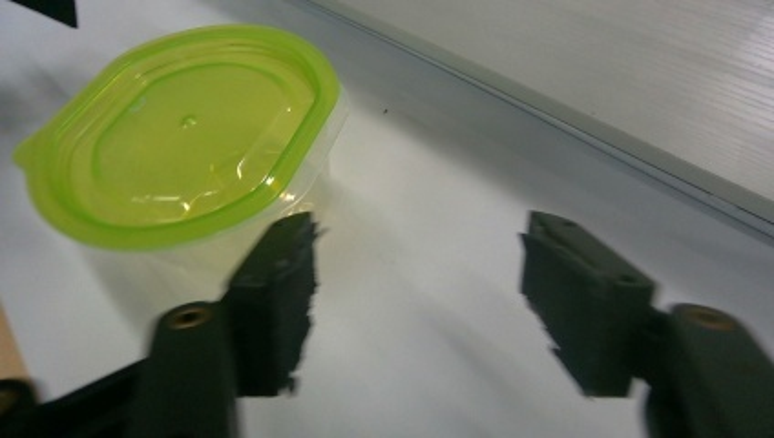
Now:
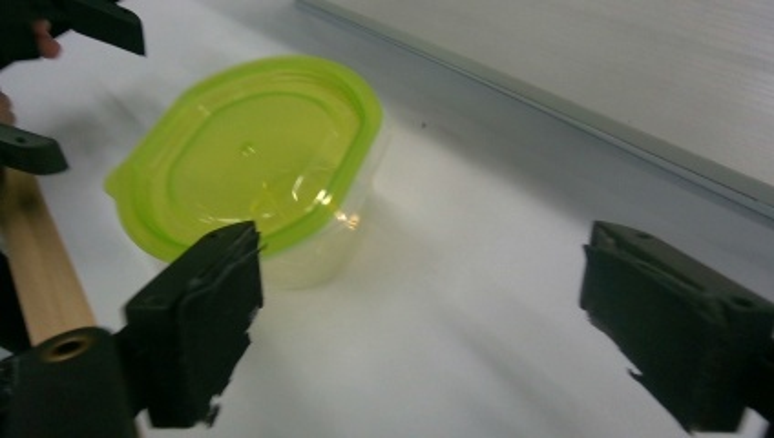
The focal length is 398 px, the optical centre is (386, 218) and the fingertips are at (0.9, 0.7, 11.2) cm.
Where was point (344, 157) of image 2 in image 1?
[295, 134]
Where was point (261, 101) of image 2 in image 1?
[206, 71]
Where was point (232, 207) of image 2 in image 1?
[169, 184]
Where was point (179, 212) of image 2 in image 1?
[106, 189]
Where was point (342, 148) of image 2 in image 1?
[293, 124]
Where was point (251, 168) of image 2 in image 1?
[191, 142]
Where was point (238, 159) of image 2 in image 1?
[177, 132]
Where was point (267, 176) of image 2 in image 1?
[209, 151]
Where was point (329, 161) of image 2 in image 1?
[279, 138]
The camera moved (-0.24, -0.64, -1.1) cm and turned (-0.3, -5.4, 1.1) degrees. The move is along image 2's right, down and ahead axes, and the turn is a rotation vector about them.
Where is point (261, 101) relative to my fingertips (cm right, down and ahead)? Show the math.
Same point in image 1: (206, 71)
Lens distortion: small
Without the rotation = (206, 71) rotated by (0.3, 5.4, -1.1) degrees = (247, 77)
Disparity in y = 77 − 101 = -24 px
Pixels from centre = 77 − 218 = -141 px
Depth = (focal length × move down − pixels from centre × move ahead) ÷ disparity = (398 × (-0.64) − (-141) × (-1.1)) ÷ (-24) = (-254.72 − 155.1) ÷ (-24) = -409.82 ÷ (-24) = 17.1 cm
Right of the camera = (x − centre x) × depth ÷ focal length = (261 − 386) × 17.1 ÷ 398 = -5.4 cm
Down from the camera = (y − centre y) × depth ÷ focal length = (101 − 218) × 17.1 ÷ 398 = -5.0 cm
Offset = (right, down, depth) − fingertips = (-5.4, -5.0, 17.1) − (0.9, 0.7, 11.2) = (-6.3, -5.7, 5.9) cm
If I closed now, would that point be between the fingertips? no
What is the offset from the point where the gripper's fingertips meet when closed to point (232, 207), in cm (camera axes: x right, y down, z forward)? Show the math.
Same point in image 1: (169, 184)
Lens distortion: small
Without the rotation = (169, 184) rotated by (0.3, 5.4, -1.1) degrees = (215, 187)
Disparity in y = 187 − 207 = -20 px
Pixels from centre = 187 − 218 = -31 px
Depth = (focal length × move down − pixels from centre × move ahead) ÷ disparity = (398 × (-0.64) − (-31) × (-1.1)) ÷ (-20) = (-254.72 − 34.1) ÷ (-20) = -288.82 ÷ (-20) = 14.4 cm
Right of the camera = (x − centre x) × depth ÷ focal length = (232 − 386) × 14.4 ÷ 398 = -5.6 cm
Down from the camera = (y − centre y) × depth ÷ focal length = (207 − 218) × 14.4 ÷ 398 = -0.4 cm
Offset = (right, down, depth) − fingertips = (-5.6, -0.4, 14.4) − (0.9, 0.7, 11.2) = (-6.5, -1.1, 3.2) cm
If I closed now, would that point be between the fingertips? no
